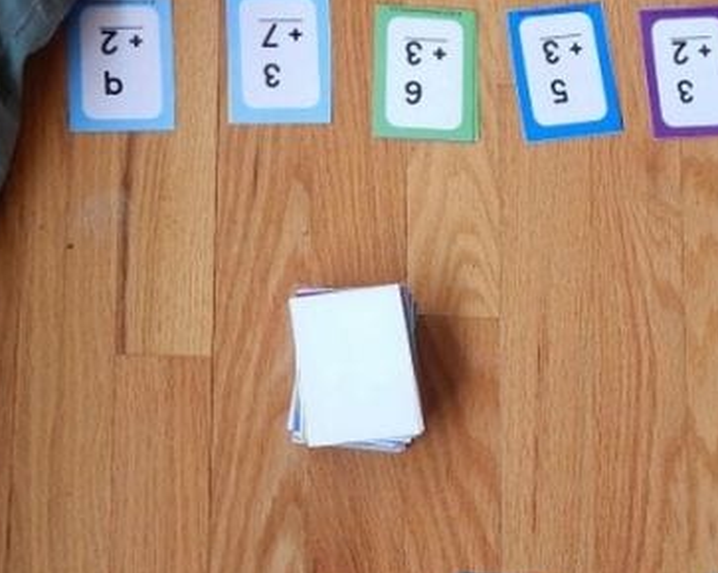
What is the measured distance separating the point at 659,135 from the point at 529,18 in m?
0.14

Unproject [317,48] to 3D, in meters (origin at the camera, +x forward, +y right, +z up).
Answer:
(1.20, -0.03, 0.19)

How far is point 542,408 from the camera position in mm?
1162

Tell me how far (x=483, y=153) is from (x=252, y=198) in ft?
0.63

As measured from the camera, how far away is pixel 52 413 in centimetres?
114

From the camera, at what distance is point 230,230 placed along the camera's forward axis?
1.17 m

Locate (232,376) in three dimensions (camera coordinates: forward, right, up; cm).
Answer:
(115, -10, -7)

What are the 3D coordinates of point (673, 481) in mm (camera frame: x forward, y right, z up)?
(1153, 251, -155)

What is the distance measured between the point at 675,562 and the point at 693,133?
0.35 m

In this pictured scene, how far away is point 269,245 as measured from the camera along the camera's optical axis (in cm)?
117

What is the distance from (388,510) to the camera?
1140mm

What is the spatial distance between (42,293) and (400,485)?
1.06 ft

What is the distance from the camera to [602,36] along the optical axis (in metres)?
1.21

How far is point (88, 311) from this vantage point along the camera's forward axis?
3.81 ft

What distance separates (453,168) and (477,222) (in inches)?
1.9

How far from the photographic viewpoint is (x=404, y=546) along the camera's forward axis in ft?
3.72

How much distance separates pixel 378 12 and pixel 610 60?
0.19 m

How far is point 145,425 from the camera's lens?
114cm
